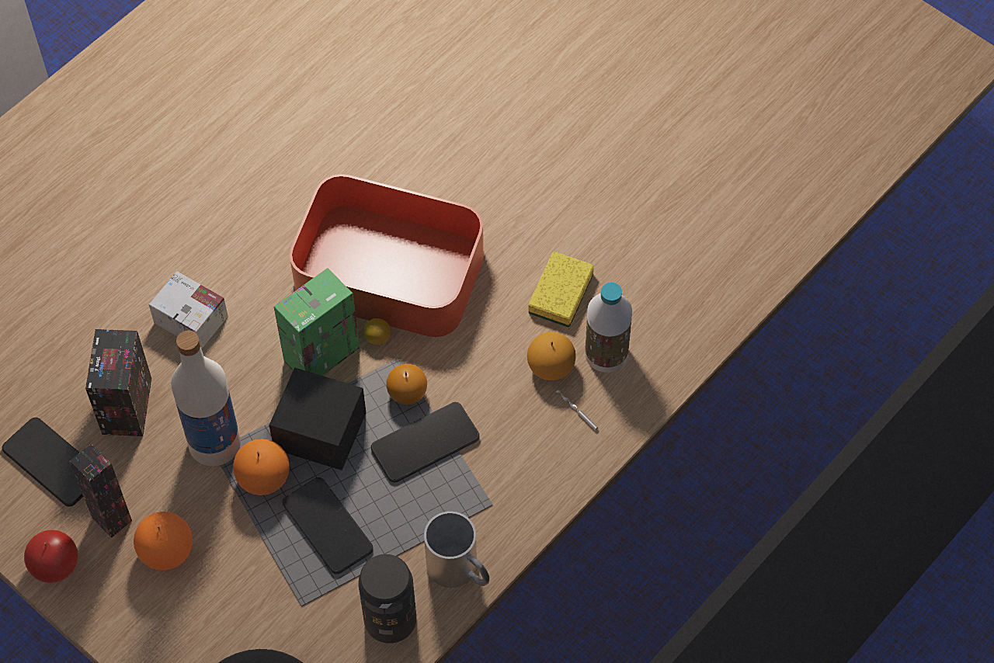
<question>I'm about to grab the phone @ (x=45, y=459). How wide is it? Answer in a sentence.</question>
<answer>The physical width of the phone @ (x=45, y=459) comes out to 0.07 meters.</answer>
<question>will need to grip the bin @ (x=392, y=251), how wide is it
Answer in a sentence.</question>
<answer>Edge to edge, the bin @ (x=392, y=251) spans 0.28 meters.</answer>
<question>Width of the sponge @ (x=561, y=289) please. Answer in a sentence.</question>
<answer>In reality, the sponge @ (x=561, y=289) is 0.07 meters wide.</answer>
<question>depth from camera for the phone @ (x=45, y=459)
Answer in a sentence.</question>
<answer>Looking through the camera, the phone @ (x=45, y=459) is about 3.07 meters away.</answer>
